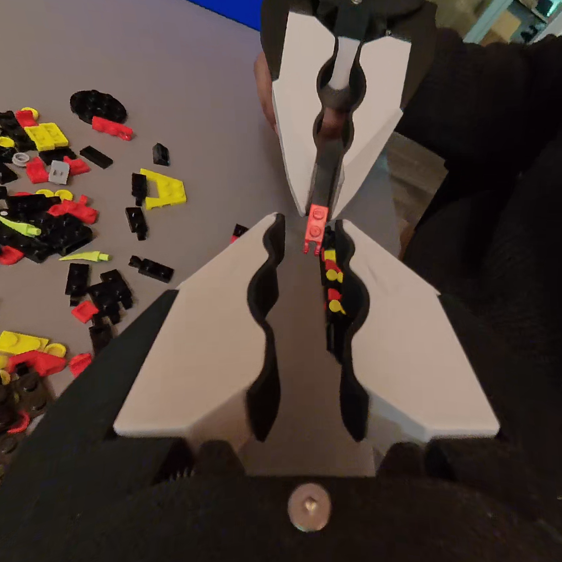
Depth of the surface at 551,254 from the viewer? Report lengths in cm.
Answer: 21.0 cm.
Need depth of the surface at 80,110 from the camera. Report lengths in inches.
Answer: 9.4 in.
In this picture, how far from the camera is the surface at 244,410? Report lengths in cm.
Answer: 7.1 cm.
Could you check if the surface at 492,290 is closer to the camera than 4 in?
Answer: No.
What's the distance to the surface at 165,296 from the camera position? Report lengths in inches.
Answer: 3.8 in.
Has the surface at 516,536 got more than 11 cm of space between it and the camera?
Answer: No.
